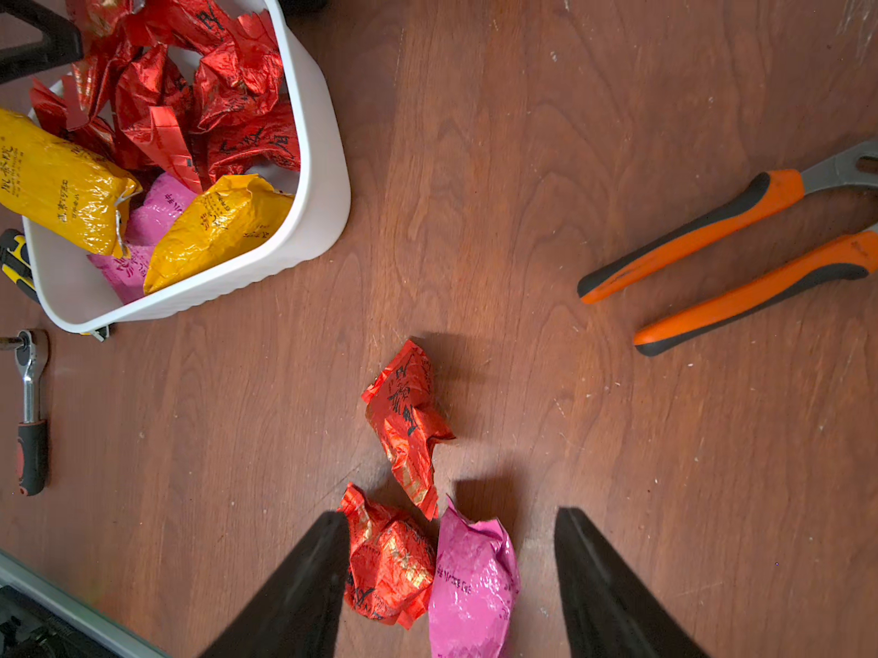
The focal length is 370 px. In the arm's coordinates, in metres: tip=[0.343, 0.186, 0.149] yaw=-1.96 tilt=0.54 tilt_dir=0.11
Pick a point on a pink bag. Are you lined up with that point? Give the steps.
Pink bag: at (477, 569)
Going straight down, the gripper lands at: (518, 415)
Offset right in the image ~ -0.017 m
Offset up in the image ~ -0.067 m
Image right, in the arm's axes = (cos(yaw), sin(yaw)) = (cos(-1.96), sin(-1.96)) = (-0.379, -0.925)
Image up, in the arm's axes = (-sin(yaw), cos(yaw)) = (0.925, -0.379)
Move = offset right * image right + offset up * image up = -0.017 * (-0.379, -0.925) + (-0.067) * (0.925, -0.379) = (-0.056, 0.041) m
Target = tip + move = (0.343, 0.186) + (-0.056, 0.041) = (0.287, 0.227) m
Distance to move = sqrt((-0.056)**2 + 0.041**2) = 0.069 m
Lined up (within 0.02 m)? 0.069 >= 0.02, so no
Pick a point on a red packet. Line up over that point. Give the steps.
Red packet: at (403, 417)
Going straight down, the gripper lands at: (518, 415)
Offset right in the image ~ -0.056 m
Offset up in the image ~ 0.005 m
Image right, in the arm's axes = (cos(yaw), sin(yaw)) = (cos(-1.96), sin(-1.96)) = (-0.379, -0.925)
Image up, in the arm's axes = (-sin(yaw), cos(yaw)) = (0.925, -0.379)
Move = offset right * image right + offset up * image up = -0.056 * (-0.379, -0.925) + 0.005 * (0.925, -0.379) = (0.026, 0.050) m
Target = tip + move = (0.343, 0.186) + (0.026, 0.050) = (0.369, 0.236) m
Distance to move = sqrt(0.026**2 + 0.050**2) = 0.056 m
Lined up before the move (within 0.02 m)? 0.056 >= 0.02, so no
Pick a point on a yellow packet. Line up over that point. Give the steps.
Yellow packet: at (49, 179)
Going straight down, the gripper lands at: (518, 415)
Offset right in the image ~ -0.297 m
Offset up in the image ~ 0.137 m
Image right, in the arm's axes = (cos(yaw), sin(yaw)) = (cos(-1.96), sin(-1.96)) = (-0.379, -0.925)
Image up, in the arm's axes = (-sin(yaw), cos(yaw)) = (0.925, -0.379)
Move = offset right * image right + offset up * image up = -0.297 * (-0.379, -0.925) + 0.137 * (0.925, -0.379) = (0.239, 0.223) m
Target = tip + move = (0.343, 0.186) + (0.239, 0.223) = (0.582, 0.409) m
Distance to move = sqrt(0.239**2 + 0.223**2) = 0.327 m
Lined up before the move (within 0.02 m)? 0.327 >= 0.02, so no
